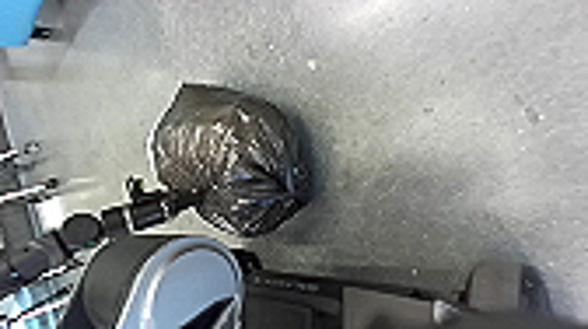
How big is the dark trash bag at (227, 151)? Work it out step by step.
True size ≈ 29.0 cm
Opposite edges: (177, 106), (294, 211)
Size in pixels = √((294 − 177)² + (211 − 106)²) = 157 px
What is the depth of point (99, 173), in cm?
139.7
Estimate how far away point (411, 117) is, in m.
0.50
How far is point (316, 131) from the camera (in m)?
0.62
